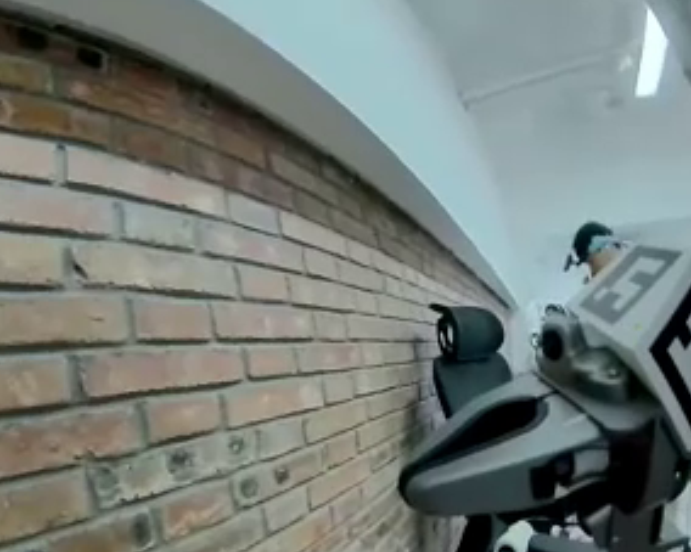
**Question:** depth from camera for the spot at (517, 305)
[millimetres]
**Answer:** 3621 millimetres

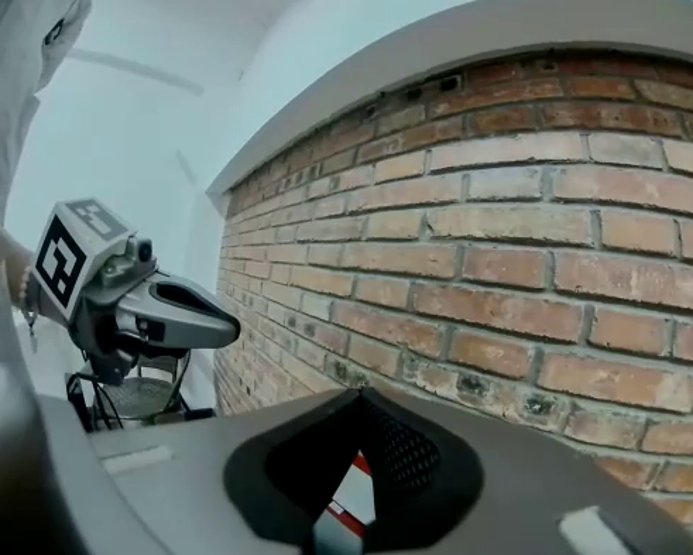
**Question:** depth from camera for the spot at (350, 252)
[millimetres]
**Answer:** 427 millimetres

